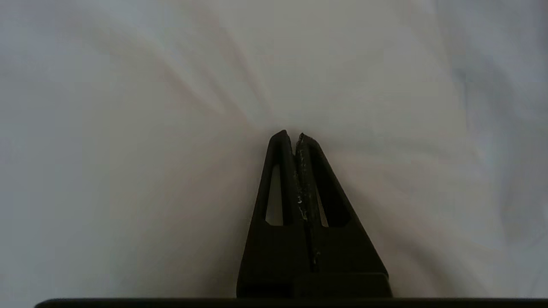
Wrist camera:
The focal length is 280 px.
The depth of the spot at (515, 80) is 16.9 cm.
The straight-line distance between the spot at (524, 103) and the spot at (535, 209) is 6.3 cm.
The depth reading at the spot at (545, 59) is 16.1 cm.
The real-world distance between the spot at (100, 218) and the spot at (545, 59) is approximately 26.9 cm.
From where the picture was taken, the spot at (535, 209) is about 15.4 cm away.
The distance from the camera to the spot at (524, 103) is 16.3 cm.
